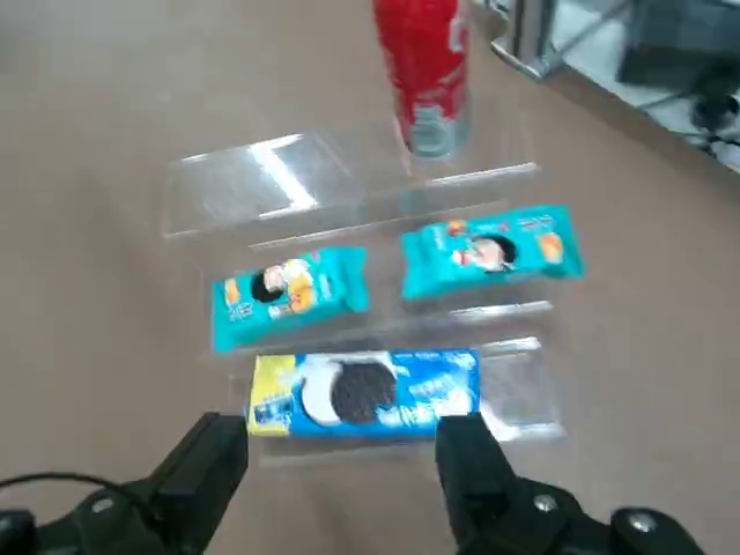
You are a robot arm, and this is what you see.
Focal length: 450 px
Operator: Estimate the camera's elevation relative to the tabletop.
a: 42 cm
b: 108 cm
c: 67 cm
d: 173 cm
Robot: a
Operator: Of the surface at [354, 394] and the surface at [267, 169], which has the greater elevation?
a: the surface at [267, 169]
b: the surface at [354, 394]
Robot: a
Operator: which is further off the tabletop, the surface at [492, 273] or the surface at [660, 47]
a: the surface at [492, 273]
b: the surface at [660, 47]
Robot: a
